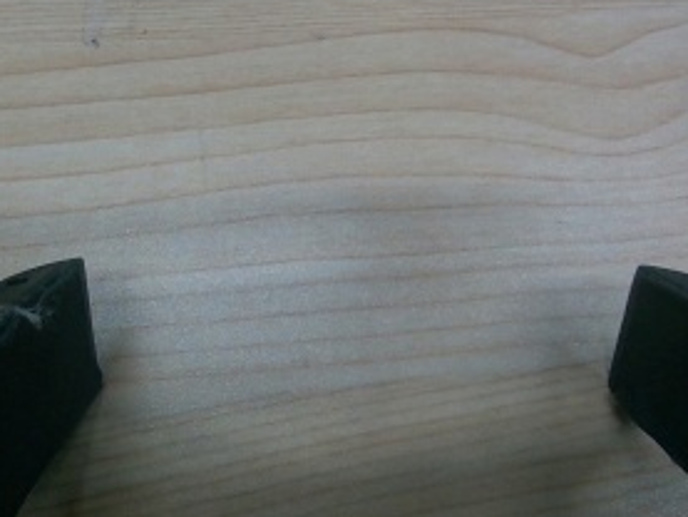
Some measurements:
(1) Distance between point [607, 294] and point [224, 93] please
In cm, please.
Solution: 9 centimeters
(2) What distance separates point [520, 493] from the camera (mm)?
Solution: Looks like 91 millimeters.
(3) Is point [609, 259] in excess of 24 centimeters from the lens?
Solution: No
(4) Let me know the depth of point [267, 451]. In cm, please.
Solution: Roughly 9 centimeters.
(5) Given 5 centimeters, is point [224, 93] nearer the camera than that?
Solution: No
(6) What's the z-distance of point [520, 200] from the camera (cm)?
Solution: Estimated at 12 centimeters.
